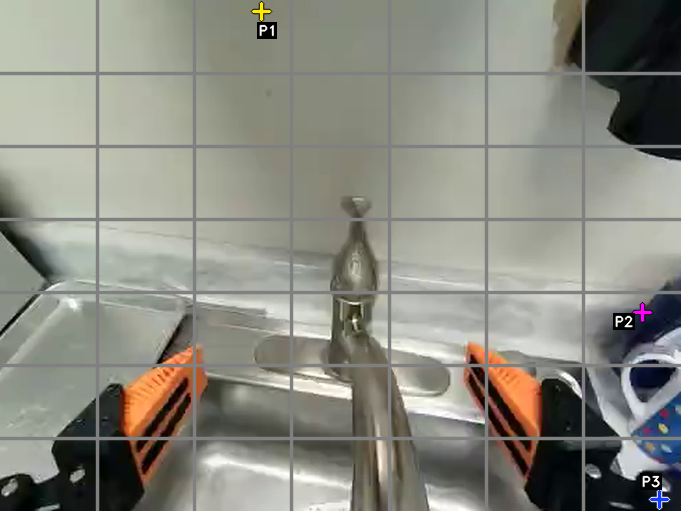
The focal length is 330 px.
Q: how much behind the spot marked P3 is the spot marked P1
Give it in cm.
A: 17.9
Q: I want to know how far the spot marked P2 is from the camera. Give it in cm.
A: 34.8
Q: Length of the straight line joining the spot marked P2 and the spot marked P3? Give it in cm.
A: 34.3
